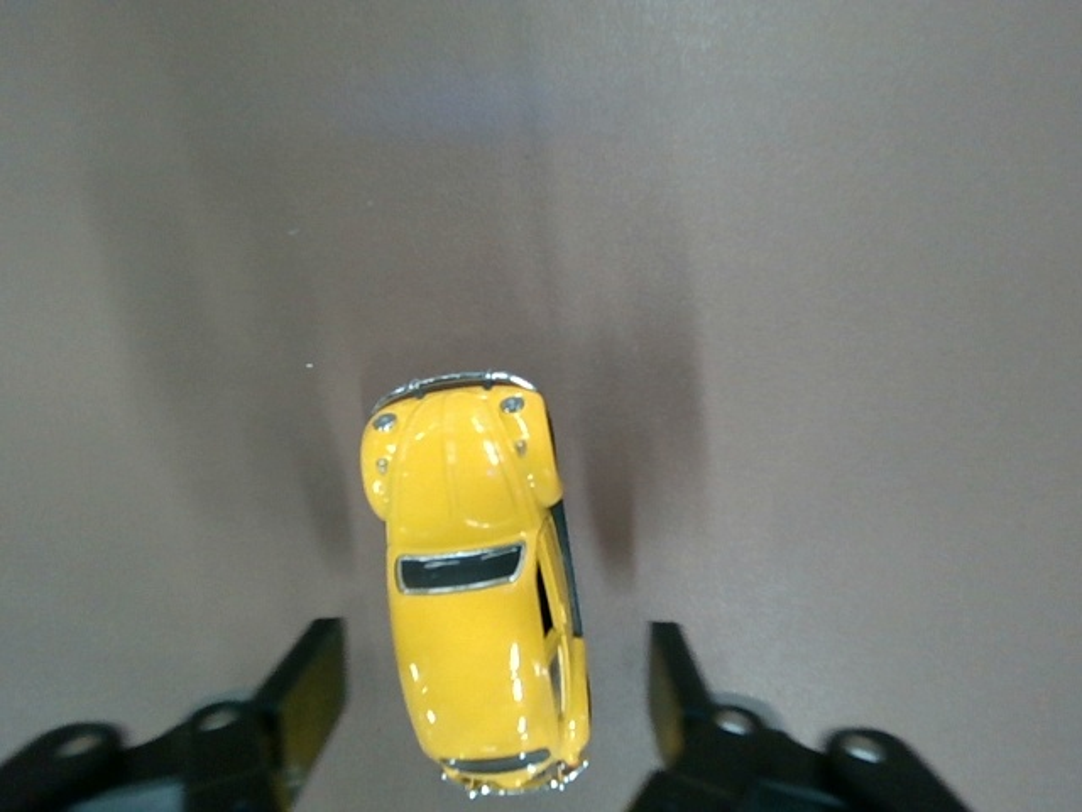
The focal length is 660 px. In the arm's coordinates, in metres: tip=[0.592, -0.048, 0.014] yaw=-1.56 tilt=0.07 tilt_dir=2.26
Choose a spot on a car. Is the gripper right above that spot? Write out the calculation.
Car: pixel (477, 584)
Spot straight below the gripper: (502, 646)
Error right in the picture ≈ -0.003 m
Error up in the picture ≈ 0.024 m
Picture right, in the arm's axes = (cos(yaw), sin(yaw)) = (cos(-1.56), sin(-1.56)) = (0.011, -1.000)
Picture up, in the arm's axes = (-sin(yaw), cos(yaw)) = (1.000, 0.011)
Move = error right * picture right + error up * picture up = -0.003 * (0.011, -1.000) + 0.024 * (1.000, 0.011) = (0.024, 0.003) m
Goal = tip + move = (0.592, -0.048) + (0.024, 0.003) = (0.616, -0.045) m
Length of the move = sqrt(0.024^2 + 0.003^2) = 0.024 m
Lined up (within 0.02 m)? 0.024 >= 0.02, so no
